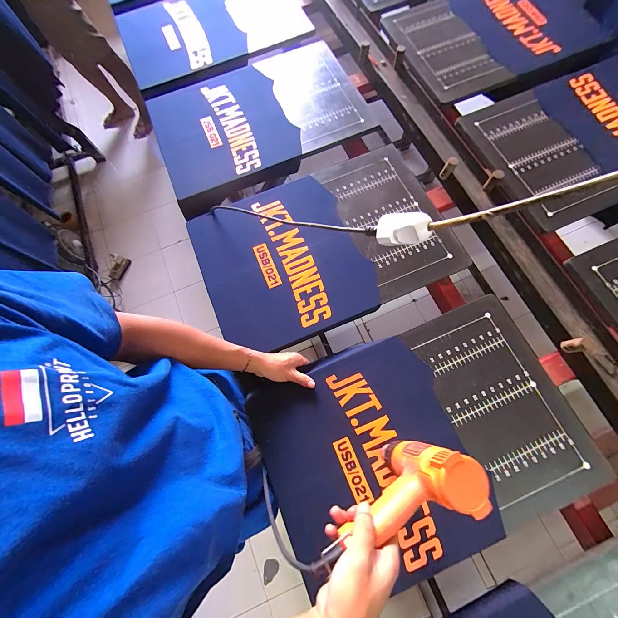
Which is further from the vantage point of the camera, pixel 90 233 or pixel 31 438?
pixel 90 233

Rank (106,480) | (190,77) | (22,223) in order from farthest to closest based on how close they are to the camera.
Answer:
(22,223), (190,77), (106,480)

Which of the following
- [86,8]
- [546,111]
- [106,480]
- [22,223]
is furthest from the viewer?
[86,8]

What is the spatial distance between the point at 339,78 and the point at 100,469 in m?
1.140

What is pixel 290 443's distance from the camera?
0.548 metres

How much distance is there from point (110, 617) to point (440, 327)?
0.617m

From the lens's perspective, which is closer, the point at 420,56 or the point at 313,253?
the point at 313,253

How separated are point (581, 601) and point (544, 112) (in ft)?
3.665

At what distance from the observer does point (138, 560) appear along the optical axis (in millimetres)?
212

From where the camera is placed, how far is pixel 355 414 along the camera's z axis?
55.7cm

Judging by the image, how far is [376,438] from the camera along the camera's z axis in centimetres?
54.2

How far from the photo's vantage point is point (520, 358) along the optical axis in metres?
0.574

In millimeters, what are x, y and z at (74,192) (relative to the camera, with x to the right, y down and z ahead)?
(-1777, -881, 2048)

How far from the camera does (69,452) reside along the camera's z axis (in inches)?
7.83

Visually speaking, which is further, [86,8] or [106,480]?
[86,8]

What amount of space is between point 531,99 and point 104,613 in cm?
126.8

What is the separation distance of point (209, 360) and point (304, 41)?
1.173 metres

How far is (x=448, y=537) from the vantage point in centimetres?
50.2

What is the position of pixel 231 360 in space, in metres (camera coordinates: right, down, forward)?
(-0.148, 0.098, 0.515)

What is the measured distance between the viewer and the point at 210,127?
83.2cm

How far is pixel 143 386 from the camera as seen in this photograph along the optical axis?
0.969 feet

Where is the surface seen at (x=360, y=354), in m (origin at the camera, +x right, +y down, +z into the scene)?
(0.112, 0.098, 0.586)

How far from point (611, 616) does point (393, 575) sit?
0.520 metres
